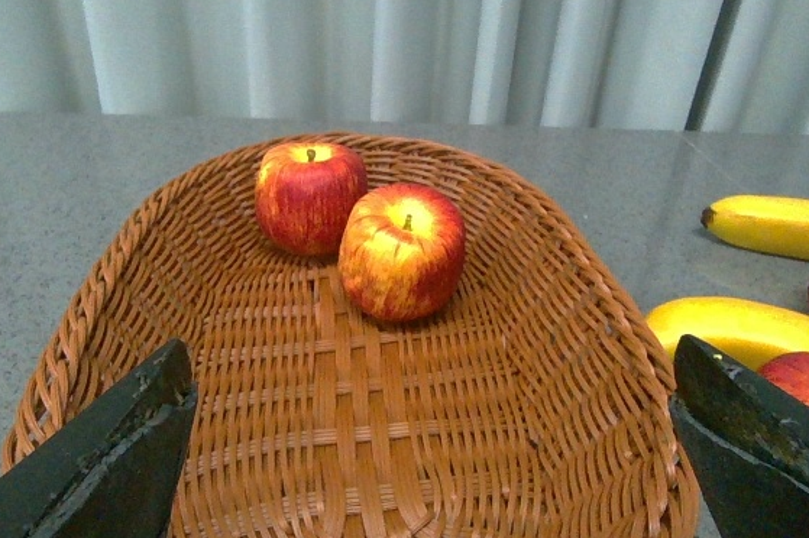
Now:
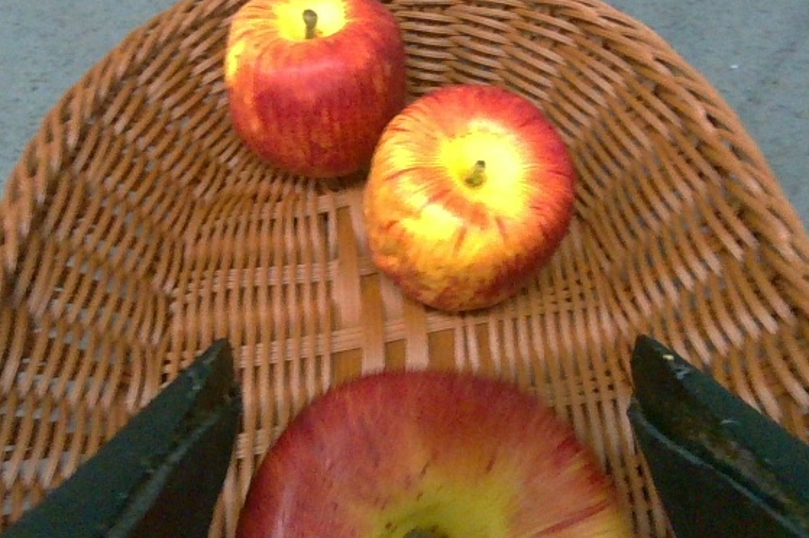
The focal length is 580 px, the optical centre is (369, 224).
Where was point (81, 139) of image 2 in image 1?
[165, 213]
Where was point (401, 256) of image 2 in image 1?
[363, 271]
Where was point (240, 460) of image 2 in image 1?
[251, 404]
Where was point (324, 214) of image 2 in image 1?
[311, 280]
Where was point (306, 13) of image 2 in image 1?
[308, 151]
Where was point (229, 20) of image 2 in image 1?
[257, 163]
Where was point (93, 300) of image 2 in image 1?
[161, 302]
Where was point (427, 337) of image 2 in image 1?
[380, 345]
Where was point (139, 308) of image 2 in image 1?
[186, 319]
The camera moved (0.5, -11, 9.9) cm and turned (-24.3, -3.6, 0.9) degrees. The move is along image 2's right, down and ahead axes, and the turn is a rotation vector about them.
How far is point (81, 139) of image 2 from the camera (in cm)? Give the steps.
Match in image 1: (165, 213)
Lens distortion: small
Corrected for the turn = (165, 213) rotated by (24.3, 3.6, -0.9) degrees = (185, -45)
Disparity in y = -45 - 139 = -184 px
Pixels from centre = -45 - 224 = -269 px
Depth = (focal length * move down - pixels from centre * move ahead) / disparity = (580 * (-11) - (-269) * 9.9) / (-184) = (-6380 - (-2663.1)) / (-184) = -3716.9 / (-184) = 20.2 cm
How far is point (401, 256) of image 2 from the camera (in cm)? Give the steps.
Match in image 1: (363, 271)
Lens distortion: small
Corrected for the turn = (363, 271) rotated by (24.3, 3.6, -0.9) degrees = (400, 16)
Disparity in y = 16 - 256 = -240 px
Pixels from centre = 16 - 224 = -208 px
Depth = (focal length * move down - pixels from centre * move ahead) / disparity = (580 * (-11) - (-208) * 9.9) / (-240) = (-6380 - (-2059.2)) / (-240) = -4320.8 / (-240) = 18.0 cm
